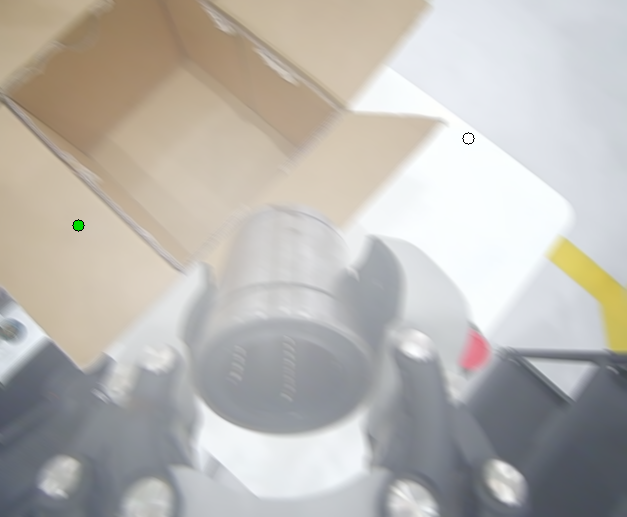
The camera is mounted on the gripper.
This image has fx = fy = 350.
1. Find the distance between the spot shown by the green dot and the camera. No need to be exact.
About 32 cm
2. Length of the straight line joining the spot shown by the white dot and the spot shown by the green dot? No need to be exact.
About 52 cm
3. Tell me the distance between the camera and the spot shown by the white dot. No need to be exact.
About 52 cm
